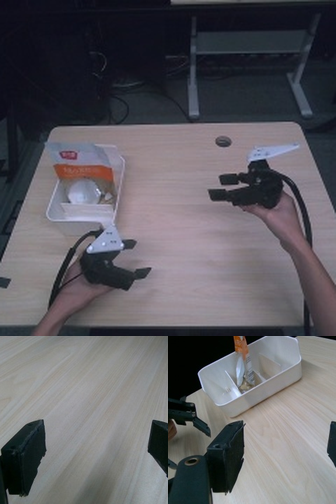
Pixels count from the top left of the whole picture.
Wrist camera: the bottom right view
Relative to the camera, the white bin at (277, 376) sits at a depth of 13.2 in.
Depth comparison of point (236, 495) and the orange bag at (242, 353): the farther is the orange bag at (242, 353).
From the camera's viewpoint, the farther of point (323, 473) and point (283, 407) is point (283, 407).
